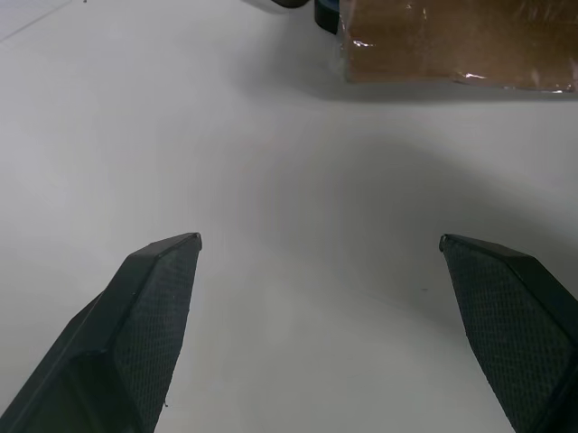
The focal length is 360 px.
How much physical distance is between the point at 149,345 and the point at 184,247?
0.027 m

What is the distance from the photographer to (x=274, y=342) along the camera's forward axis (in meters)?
0.145

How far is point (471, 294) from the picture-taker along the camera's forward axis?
86 millimetres

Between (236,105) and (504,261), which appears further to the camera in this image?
(236,105)

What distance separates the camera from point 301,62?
21.6 cm

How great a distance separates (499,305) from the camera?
7.5 centimetres

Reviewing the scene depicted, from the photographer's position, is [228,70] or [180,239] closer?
[180,239]

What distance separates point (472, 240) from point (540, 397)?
4.5 centimetres

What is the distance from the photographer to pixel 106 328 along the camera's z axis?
5.9 cm

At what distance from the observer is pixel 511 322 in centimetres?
7.1

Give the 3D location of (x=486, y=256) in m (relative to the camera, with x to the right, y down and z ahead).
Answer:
(0.044, 0.008, 0.080)

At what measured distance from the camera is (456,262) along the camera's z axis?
9.5 centimetres

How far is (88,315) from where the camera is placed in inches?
2.42

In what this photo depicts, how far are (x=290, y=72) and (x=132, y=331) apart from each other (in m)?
0.188

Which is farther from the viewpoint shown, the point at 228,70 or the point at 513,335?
the point at 228,70

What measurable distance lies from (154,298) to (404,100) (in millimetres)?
180

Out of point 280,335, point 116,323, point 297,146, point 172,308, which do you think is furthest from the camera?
point 297,146

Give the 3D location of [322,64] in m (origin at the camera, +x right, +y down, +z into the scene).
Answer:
(0.020, -0.094, 0.214)

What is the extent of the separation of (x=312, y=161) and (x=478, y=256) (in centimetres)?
11.8

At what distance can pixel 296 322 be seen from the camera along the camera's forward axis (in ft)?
0.496

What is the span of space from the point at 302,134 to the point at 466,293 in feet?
0.433

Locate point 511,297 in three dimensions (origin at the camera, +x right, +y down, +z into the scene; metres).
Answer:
(0.045, 0.016, 0.071)

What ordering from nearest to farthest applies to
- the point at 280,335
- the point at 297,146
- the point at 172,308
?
the point at 172,308, the point at 280,335, the point at 297,146
